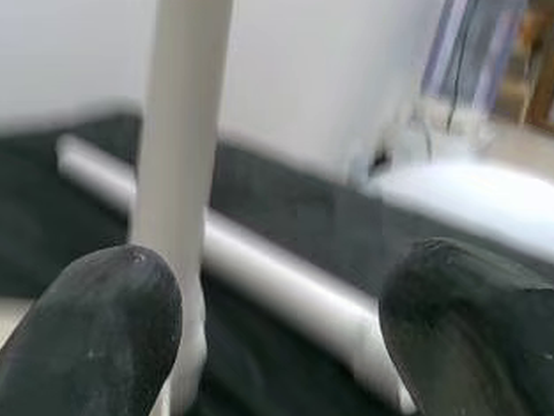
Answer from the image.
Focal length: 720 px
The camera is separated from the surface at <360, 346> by 40 centimetres.
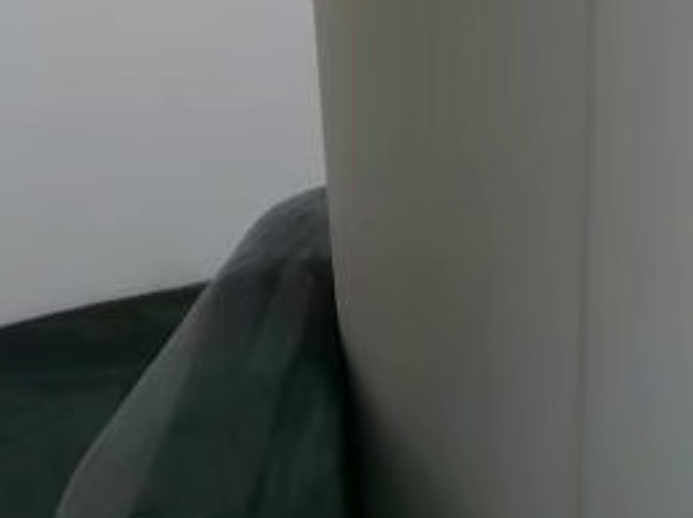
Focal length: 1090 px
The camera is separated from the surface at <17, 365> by 55 centimetres.
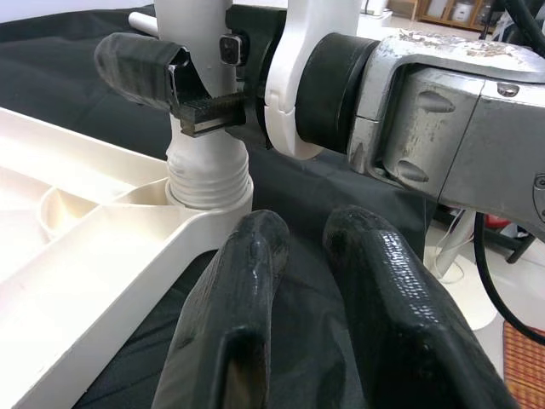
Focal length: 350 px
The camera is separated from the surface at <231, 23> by 14 centimetres.
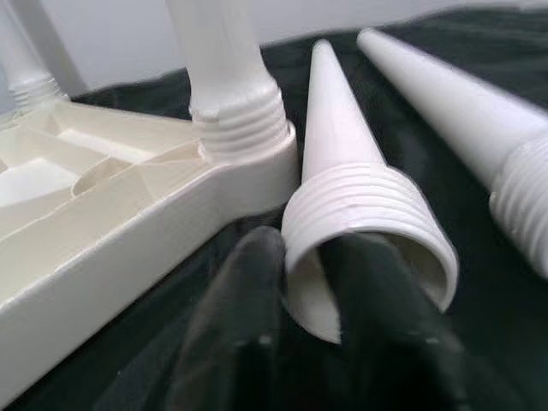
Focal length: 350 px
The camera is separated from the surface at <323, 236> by 8 centimetres.
